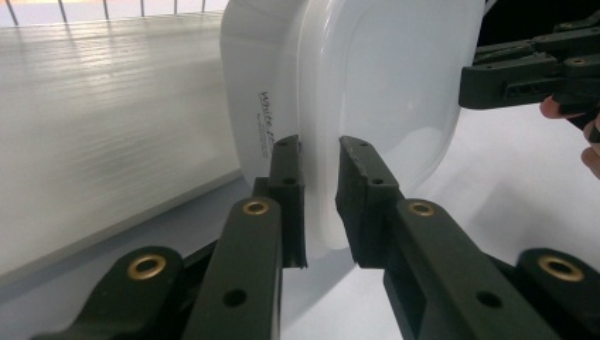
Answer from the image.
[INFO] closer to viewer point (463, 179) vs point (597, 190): Point (463, 179).
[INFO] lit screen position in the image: Not in view.
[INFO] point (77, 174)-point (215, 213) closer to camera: Point (77, 174).
